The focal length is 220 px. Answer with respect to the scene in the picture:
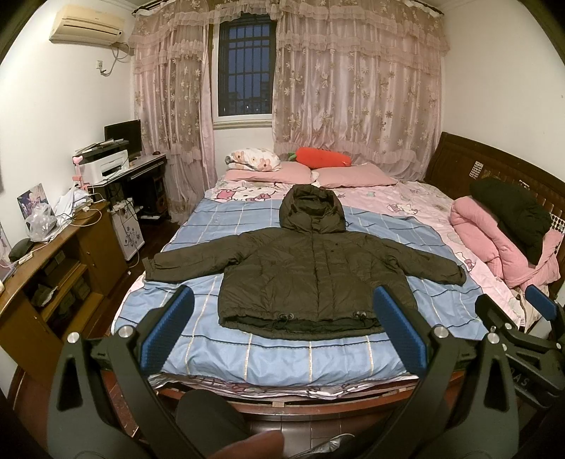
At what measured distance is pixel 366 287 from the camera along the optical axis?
0.649 m

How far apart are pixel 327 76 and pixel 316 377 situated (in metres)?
1.985

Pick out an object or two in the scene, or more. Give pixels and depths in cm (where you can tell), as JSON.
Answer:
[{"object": "wooden cabinet", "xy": [46, 268]}, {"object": "blue checked bedsheet", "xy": [290, 357], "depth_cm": 46.4}, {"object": "dark olive hooded puffer jacket", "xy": [314, 272], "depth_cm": 72.7}]

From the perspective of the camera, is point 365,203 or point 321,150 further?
point 321,150

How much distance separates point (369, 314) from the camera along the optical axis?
1.788 ft

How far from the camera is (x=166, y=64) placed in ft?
4.527

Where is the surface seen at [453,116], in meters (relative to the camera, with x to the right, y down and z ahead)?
(1.655, -1.051, 1.419)

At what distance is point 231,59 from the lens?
1.567 meters

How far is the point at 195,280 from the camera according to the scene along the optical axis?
0.676m

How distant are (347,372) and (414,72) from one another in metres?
2.307

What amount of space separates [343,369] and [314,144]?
1.770 m

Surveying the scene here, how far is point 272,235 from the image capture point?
2.995ft

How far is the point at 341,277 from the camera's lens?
2.281 ft

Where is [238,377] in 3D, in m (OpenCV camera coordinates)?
(-0.108, 0.371, 0.424)

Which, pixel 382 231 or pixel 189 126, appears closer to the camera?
pixel 382 231

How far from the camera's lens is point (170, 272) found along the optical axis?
68.2cm

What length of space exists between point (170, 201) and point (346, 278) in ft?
6.517

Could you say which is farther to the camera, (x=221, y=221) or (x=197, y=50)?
(x=197, y=50)
